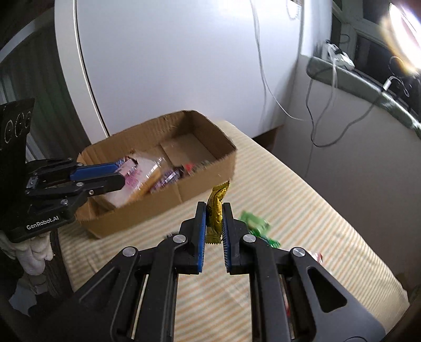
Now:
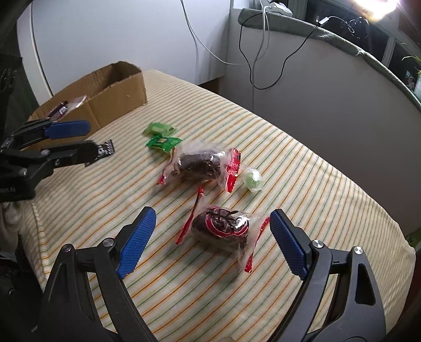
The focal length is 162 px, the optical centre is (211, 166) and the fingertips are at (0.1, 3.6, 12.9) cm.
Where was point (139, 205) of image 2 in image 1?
[241, 300]
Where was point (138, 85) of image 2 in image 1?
[230, 163]
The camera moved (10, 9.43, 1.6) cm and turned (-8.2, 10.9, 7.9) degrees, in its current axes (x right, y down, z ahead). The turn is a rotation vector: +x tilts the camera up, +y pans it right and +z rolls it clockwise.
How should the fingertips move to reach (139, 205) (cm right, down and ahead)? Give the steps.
In image 1: (241, 300)
Lens distortion: too large to triangulate
Estimated depth ≈ 15.1 cm
Right of the camera ≈ -7.4 cm
Down from the camera ≈ 4.0 cm
Offset = (right, down, depth) − fingertips = (-7.4, 4.0, 15.1) − (0.1, 3.6, 12.9) = (-7.5, 0.4, 2.2) cm
If I closed now, would that point be between the fingertips? no
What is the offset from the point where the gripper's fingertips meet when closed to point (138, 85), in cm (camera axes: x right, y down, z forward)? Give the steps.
In image 1: (230, 163)
Lens distortion: too large to triangulate
Estimated depth ≈ 22.1 cm
Right of the camera ≈ -11.9 cm
Down from the camera ≈ -13.2 cm
Offset = (right, down, depth) − fingertips = (-11.9, -13.2, 22.1) − (0.1, 3.6, 12.9) = (-12.0, -16.8, 9.2) cm
If I closed now, would that point be between the fingertips? no
